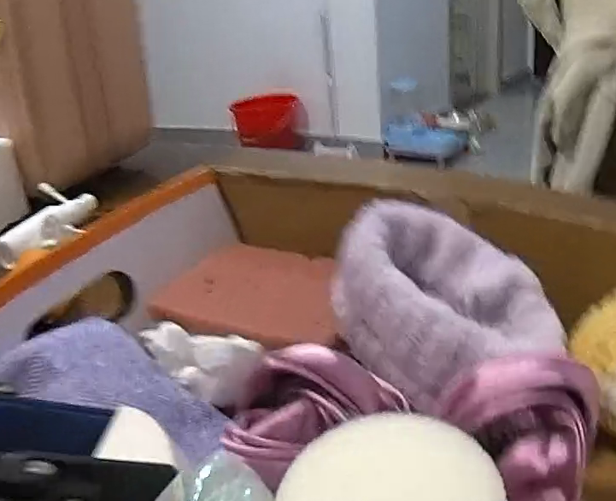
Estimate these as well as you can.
Range to the surface at x=291, y=266? Answer in centimetres. A rough figure will do. Say it as you would aloud.
Answer: Thirty-two centimetres.
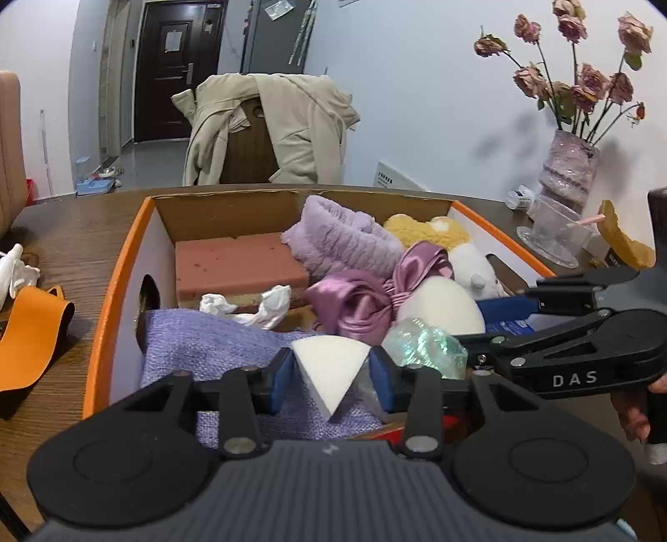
Range to the surface at x=232, y=45? Answer in centimetres. A rough figure will do. Say it as you would aloud.
Answer: Three hundred eighteen centimetres.
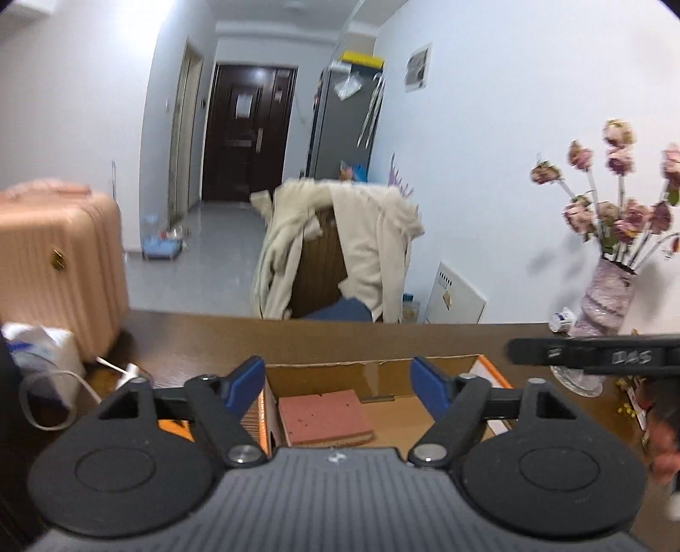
Range to the surface at x=545, y=399? Answer in centimetres. A rough figure will do. Say it as you would aloud.
Answer: Eight centimetres.
